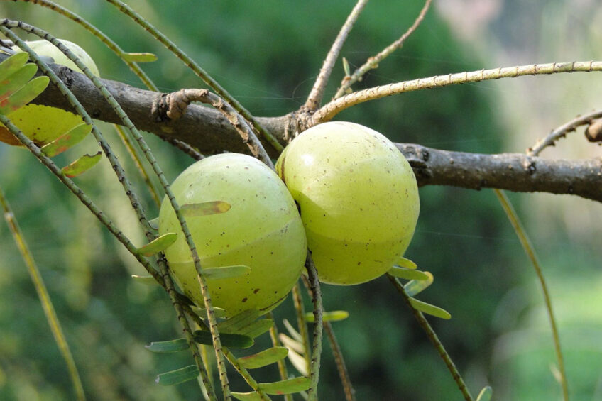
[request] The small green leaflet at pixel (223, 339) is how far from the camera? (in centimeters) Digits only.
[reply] 17.0
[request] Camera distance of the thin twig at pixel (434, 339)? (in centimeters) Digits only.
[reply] 19.3
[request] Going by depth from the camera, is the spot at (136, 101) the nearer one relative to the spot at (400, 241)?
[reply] no
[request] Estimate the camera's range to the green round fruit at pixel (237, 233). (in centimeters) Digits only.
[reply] 16.8
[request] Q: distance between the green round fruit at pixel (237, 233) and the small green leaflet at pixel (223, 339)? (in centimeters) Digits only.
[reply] 1.9
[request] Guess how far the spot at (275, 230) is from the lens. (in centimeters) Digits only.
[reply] 17.0
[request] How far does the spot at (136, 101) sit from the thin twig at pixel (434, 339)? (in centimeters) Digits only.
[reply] 8.4
